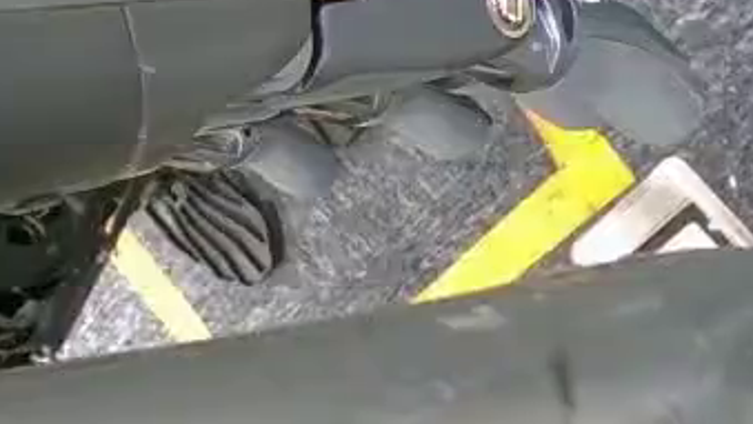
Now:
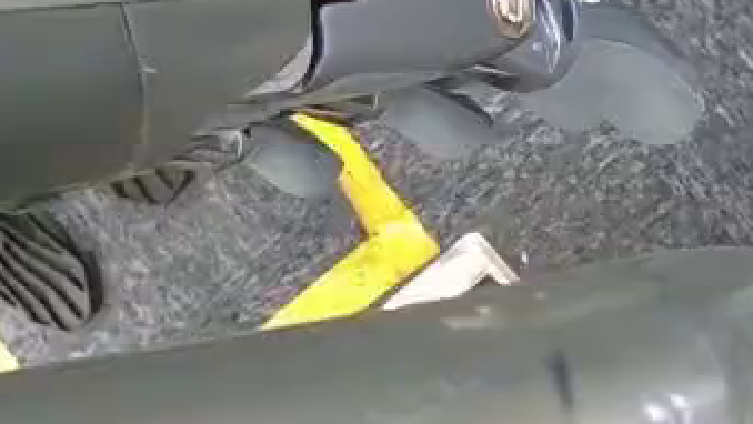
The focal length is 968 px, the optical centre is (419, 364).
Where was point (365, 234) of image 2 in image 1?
[554, 165]
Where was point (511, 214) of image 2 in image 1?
[718, 134]
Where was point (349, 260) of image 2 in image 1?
[537, 196]
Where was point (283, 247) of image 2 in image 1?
[466, 186]
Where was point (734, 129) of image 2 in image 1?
out of view
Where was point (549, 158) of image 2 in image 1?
out of view
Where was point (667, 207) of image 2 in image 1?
out of view
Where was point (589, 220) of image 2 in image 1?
out of view
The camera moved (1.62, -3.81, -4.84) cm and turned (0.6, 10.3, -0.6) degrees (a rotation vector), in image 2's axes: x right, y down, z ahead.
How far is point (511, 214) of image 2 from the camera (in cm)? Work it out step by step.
Match in image 1: (718, 134)
Lens distortion: small
Without the rotation = (718, 134) rotated by (-0.6, -10.3, 0.6) degrees = (537, 155)
Shift in y = 155 - 214 = -59 px
Pixels from centre = 155 - 364 = -209 px
Depth = (focal length * move down - pixels from centre * move ahead) / shift = (968 * (-3.81) - (-209) * (-4.84)) / (-59) = (-3688.08 - 1011.56) / (-59) = -4699.64 / (-59) = 79.7 cm
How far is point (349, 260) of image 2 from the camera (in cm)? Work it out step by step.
Match in image 1: (537, 196)
Lens distortion: small
Without the rotation = (537, 196) rotated by (-0.6, -10.3, 0.6) degrees = (364, 208)
Shift in y = 208 - 260 = -52 px
Pixels from centre = 208 - 364 = -156 px
Depth = (focal length * move down - pixels from centre * move ahead) / shift = (968 * (-3.81) - (-156) * (-4.84)) / (-52) = (-3688.08 - 755.04) / (-52) = -4443.12 / (-52) = 85.4 cm
